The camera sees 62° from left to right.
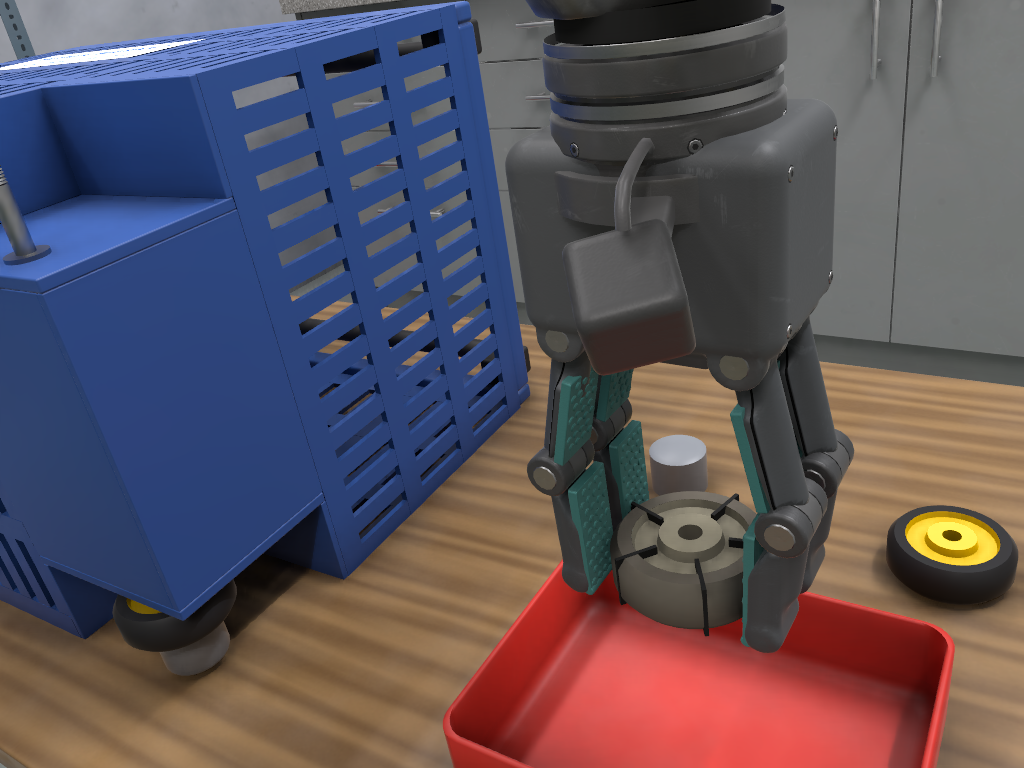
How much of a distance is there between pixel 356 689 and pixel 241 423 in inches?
5.58

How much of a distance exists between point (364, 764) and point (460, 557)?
14.0 cm

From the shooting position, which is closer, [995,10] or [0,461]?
[0,461]

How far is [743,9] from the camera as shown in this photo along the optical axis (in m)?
0.204

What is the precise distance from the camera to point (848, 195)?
160.2 cm

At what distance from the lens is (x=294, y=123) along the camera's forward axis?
9.260ft

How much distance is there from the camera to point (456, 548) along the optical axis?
507 millimetres

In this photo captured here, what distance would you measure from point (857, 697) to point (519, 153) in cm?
28.0

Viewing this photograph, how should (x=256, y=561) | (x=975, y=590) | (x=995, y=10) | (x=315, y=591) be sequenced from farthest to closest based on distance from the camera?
1. (x=995, y=10)
2. (x=256, y=561)
3. (x=315, y=591)
4. (x=975, y=590)

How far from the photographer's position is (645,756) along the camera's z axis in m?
0.360

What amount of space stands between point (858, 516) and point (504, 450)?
0.231 metres

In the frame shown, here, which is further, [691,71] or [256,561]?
[256,561]

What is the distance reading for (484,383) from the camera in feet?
1.960

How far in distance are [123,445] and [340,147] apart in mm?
187

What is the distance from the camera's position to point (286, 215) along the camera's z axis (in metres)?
2.849

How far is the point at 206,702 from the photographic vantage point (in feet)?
1.406

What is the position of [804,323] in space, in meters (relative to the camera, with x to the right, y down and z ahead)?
(0.088, -0.018, 0.257)

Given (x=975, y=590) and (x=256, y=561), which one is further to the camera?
(x=256, y=561)

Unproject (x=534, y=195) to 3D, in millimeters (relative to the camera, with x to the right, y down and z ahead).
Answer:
(6, -53, 240)

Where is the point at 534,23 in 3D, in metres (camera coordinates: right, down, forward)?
(0.045, -0.724, 1.729)

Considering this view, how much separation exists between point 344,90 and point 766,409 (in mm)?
304

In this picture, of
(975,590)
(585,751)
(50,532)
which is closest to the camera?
(585,751)

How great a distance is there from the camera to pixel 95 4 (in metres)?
2.219
